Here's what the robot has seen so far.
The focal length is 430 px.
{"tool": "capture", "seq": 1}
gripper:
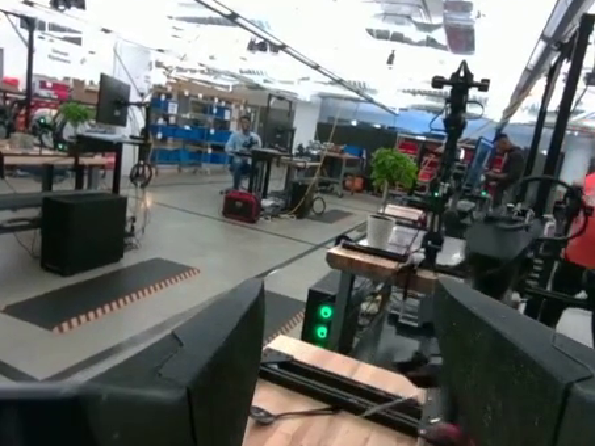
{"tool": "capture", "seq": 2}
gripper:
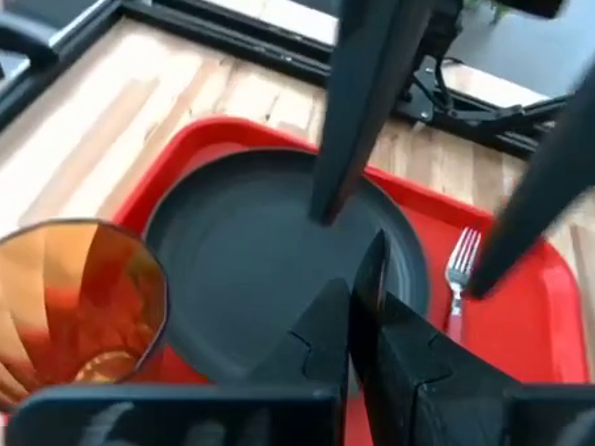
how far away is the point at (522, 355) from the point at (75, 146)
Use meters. I get 0.49 m.
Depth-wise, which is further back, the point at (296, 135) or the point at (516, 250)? The point at (296, 135) sits farther back.
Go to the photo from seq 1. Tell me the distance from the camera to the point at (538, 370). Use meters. 0.06 m from the camera.
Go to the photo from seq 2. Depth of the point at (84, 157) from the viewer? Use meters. Close to 0.43 m.
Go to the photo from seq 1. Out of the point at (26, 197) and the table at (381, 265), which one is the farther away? The point at (26, 197).
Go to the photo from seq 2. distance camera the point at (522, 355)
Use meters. I'd estimate 0.40 m.
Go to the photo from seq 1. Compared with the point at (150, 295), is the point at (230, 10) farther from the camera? yes
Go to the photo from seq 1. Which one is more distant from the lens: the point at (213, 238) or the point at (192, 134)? The more distant is the point at (192, 134).
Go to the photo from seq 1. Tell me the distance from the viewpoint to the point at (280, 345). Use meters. I'd estimate 0.92 m.
